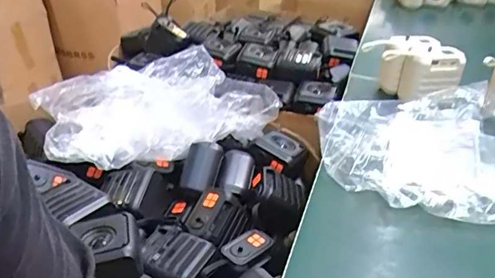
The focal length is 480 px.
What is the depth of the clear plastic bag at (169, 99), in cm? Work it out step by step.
Edge pixels: (43, 152), (275, 92)
Actual span: about 43.1 cm
Span in pixels = sqrt((275 - 43)^2 + (152 - 92)^2) = 240 px
Distance from the camera = focal length * actual span / span in pixels = 480 * 43.1 / 240 = 86.2 cm
